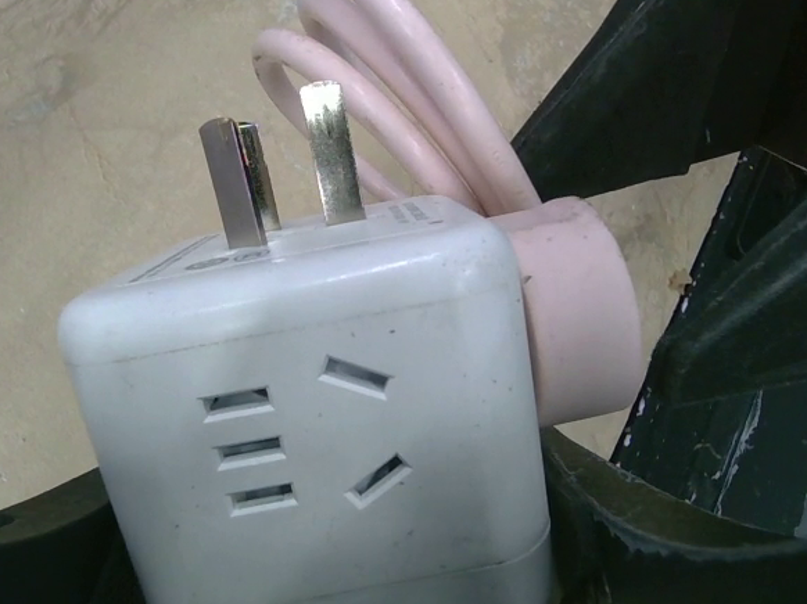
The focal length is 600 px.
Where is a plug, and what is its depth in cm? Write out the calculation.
Location: (298, 359)
Edge pixels: (76, 392), (528, 343)
Span in pixels = √((528 - 76)² + (392 - 343)²) = 455 px
Real span ≈ 5.3 cm
Depth = focal length · real span / span in pixels = 600 · 5.3 / 455 = 7.0 cm
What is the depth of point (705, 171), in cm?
37.9
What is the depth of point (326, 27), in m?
0.114
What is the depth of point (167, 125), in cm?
31.3
